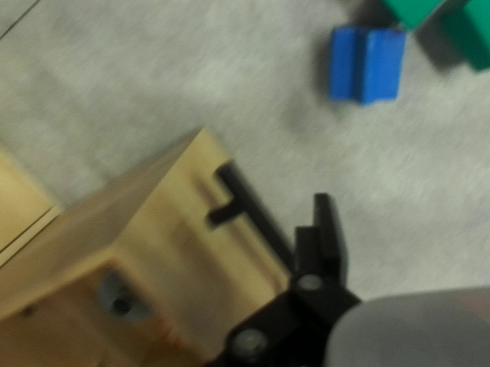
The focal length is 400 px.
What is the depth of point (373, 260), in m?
0.350
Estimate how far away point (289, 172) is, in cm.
31.5
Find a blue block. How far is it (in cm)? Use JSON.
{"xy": [366, 49], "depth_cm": 22.9}
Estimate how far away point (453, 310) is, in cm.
7.8
